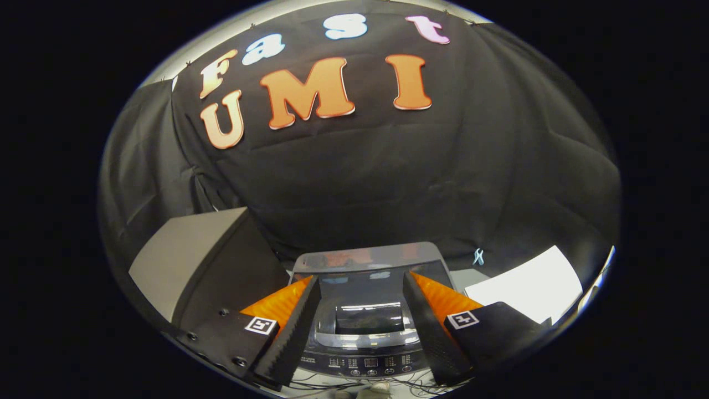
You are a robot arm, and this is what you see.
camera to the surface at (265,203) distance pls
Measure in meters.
Its depth is about 0.972 m.
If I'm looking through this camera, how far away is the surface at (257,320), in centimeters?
Depth: 6.4 cm.
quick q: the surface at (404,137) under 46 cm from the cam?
no
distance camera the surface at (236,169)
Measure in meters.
About 0.842 m.
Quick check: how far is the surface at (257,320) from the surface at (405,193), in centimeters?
Around 87.9 cm.
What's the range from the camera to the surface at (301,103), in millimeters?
Approximately 628 mm.
